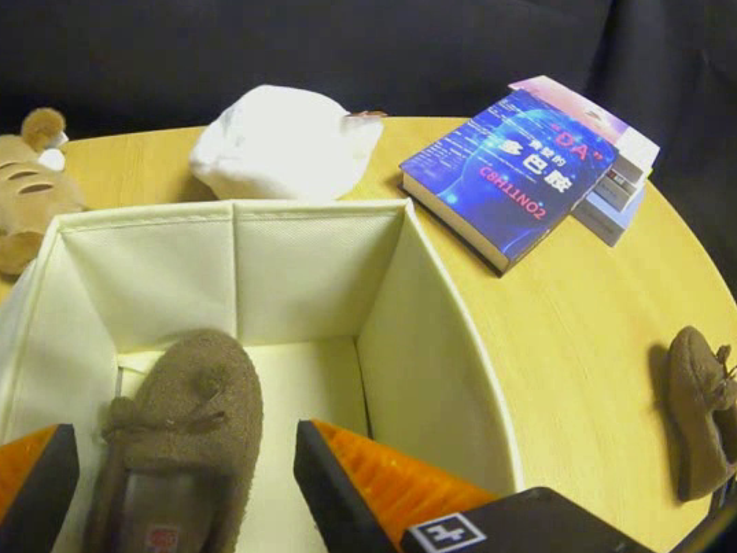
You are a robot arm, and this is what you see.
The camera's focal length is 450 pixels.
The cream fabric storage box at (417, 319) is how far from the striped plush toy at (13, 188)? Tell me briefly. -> About 40.3 cm apart.
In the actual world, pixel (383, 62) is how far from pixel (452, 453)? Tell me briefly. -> Around 64.8 cm.
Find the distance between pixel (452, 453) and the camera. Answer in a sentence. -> I'd say 19.4 cm.
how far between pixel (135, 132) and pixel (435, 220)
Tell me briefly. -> Roughly 44.3 cm in a straight line.
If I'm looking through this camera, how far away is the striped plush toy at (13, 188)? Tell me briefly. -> Approximately 33.4 cm.
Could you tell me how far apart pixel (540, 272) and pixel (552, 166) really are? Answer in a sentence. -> It's about 13.9 cm.
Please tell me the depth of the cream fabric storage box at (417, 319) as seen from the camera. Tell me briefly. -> Around 24.0 cm.
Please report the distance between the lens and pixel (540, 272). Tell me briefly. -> Estimated at 47.4 cm.
